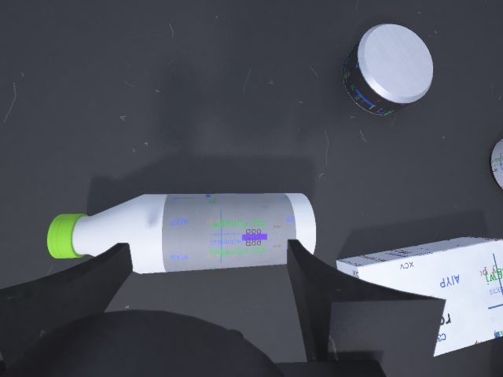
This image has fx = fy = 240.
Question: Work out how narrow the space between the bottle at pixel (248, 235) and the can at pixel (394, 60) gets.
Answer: approximately 0.127 m

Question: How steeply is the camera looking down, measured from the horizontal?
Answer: approximately 77°

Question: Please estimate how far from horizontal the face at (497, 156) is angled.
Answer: approximately 90°

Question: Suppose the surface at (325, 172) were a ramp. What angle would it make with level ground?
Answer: approximately 0°

